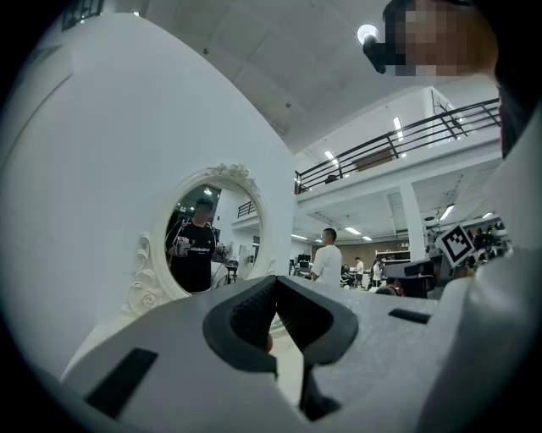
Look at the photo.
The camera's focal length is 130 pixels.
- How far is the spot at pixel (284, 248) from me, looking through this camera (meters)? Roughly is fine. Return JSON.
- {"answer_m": 0.8}
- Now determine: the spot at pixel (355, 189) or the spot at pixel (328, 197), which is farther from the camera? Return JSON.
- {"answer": "spot at pixel (328, 197)"}
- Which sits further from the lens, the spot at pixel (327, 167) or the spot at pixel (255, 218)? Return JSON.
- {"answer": "spot at pixel (327, 167)"}
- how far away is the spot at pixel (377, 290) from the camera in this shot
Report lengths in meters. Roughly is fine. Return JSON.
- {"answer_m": 1.4}
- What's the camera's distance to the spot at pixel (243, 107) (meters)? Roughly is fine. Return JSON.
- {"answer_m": 0.8}
